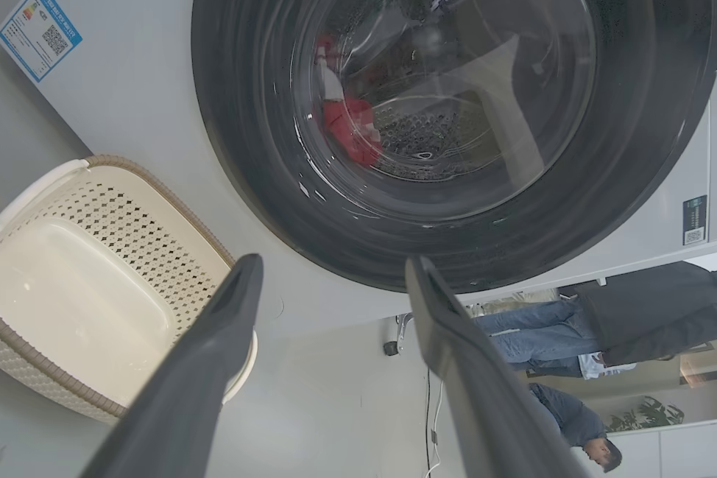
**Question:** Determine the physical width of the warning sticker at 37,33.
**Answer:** It measures about 0.067 m.

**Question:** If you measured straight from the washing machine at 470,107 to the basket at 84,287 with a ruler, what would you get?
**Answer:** It comes to 0.505 m.

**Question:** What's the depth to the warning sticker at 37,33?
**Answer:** It's roughly 0.381 m from the lens.

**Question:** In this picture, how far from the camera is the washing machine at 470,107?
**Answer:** About 0.404 m.

